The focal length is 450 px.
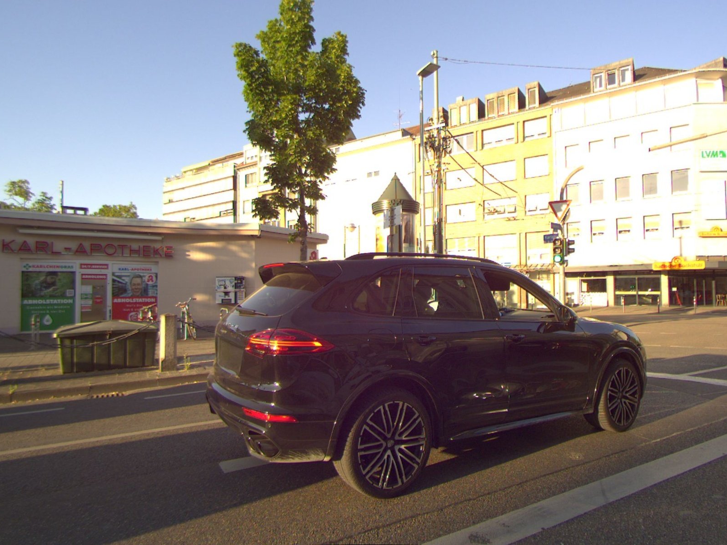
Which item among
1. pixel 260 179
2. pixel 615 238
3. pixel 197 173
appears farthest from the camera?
pixel 197 173

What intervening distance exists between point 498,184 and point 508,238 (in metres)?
4.81

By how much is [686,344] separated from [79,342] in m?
13.6

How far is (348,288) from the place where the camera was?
3.27 m

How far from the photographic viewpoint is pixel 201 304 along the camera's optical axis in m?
18.0

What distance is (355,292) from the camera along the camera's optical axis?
132 inches

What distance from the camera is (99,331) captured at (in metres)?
8.42

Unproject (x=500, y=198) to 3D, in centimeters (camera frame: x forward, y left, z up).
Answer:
(4005, -1239, 639)

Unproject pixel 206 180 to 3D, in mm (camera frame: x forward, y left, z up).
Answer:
(63727, 22122, 12482)

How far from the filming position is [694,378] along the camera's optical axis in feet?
22.4

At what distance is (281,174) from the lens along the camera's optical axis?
10158 mm

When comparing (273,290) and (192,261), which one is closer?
(273,290)

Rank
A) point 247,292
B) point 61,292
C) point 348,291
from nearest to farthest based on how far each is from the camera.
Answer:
point 348,291 → point 247,292 → point 61,292

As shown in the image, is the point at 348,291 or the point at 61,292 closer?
the point at 348,291

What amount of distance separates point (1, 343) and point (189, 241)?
7110 mm

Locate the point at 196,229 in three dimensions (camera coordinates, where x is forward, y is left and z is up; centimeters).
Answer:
(1766, 652, 161)

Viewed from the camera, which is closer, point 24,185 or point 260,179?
point 260,179

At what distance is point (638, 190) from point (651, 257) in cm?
502

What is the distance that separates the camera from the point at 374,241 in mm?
15700

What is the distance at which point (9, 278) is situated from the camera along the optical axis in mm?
15211

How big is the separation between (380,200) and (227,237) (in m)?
6.92

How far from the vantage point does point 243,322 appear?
3126mm

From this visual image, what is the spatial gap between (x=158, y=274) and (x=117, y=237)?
1.93 m
